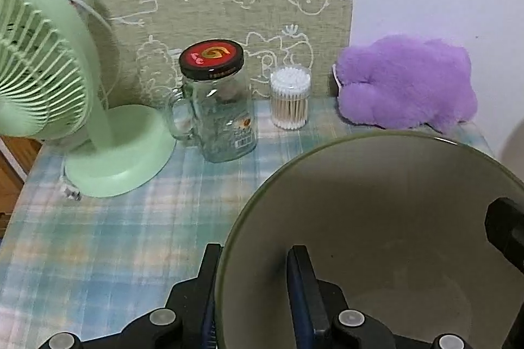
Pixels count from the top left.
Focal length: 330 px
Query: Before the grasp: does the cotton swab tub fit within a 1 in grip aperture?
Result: no
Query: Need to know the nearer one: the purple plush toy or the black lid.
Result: the black lid
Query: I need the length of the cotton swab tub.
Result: 3.4 in
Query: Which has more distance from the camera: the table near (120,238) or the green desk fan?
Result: the table
